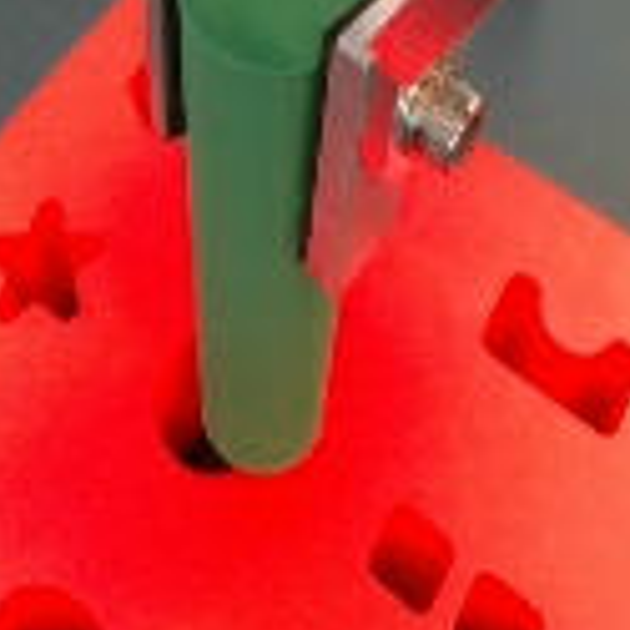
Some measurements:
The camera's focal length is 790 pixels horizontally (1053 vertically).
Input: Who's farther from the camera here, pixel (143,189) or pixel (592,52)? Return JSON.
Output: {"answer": "pixel (592,52)"}
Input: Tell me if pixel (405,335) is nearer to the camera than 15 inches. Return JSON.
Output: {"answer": true}
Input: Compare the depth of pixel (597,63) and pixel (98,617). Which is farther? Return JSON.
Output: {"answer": "pixel (597,63)"}
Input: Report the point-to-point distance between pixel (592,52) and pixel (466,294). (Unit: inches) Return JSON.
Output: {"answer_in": 6.6}
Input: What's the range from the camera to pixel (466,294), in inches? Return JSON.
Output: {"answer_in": 9.6}
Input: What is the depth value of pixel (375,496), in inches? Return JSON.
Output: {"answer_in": 8.4}
